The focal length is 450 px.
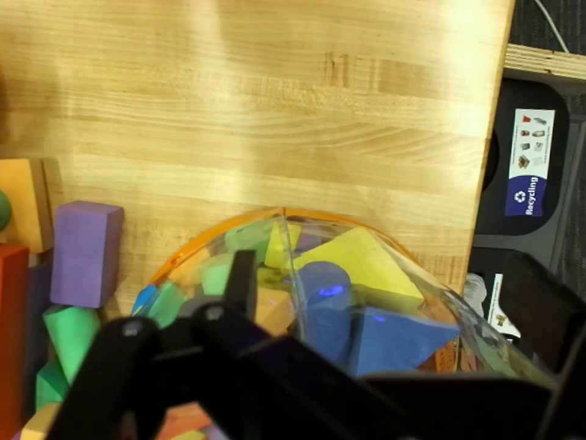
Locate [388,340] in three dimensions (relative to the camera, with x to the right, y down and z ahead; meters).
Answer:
(0.066, 0.083, 0.308)

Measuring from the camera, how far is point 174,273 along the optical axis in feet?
1.110

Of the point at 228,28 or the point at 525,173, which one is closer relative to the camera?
the point at 228,28

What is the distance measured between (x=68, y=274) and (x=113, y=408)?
299 millimetres

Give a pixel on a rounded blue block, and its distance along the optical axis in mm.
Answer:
[326,299], 298 mm

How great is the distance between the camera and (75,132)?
1.212 feet

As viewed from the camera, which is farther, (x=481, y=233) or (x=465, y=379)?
(x=481, y=233)

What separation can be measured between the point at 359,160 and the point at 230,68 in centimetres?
13.2

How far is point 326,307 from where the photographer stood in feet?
0.978

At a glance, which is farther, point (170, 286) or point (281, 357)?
point (170, 286)

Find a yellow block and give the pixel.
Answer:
(362,263)

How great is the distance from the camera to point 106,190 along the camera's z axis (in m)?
0.377

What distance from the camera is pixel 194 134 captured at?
37.4cm

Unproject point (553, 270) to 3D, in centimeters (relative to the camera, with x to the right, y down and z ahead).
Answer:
(56.3, 10.9, 95.9)

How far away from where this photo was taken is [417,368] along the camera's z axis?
30.8 cm

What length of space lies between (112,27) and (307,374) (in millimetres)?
358

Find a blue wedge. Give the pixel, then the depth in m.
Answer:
[400,343], 0.308 m

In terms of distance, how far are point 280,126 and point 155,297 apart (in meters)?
0.171

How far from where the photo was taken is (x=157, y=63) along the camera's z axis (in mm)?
363

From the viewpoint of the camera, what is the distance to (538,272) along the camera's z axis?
5.43 inches
